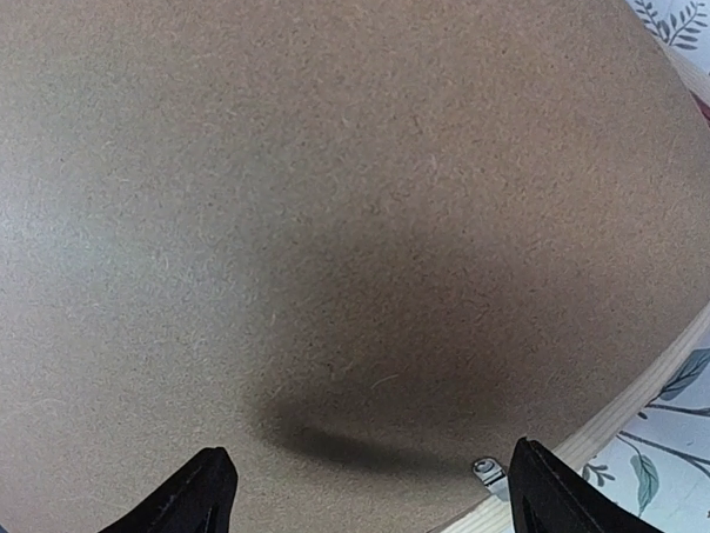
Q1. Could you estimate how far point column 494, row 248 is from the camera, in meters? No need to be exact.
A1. Around 0.11 m

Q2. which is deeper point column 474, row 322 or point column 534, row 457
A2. Point column 474, row 322

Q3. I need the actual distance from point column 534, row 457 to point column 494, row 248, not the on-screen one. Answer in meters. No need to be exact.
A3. Around 0.06 m

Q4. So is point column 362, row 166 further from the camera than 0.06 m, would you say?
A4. Yes

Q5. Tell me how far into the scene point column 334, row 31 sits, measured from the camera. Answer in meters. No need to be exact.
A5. Around 0.11 m

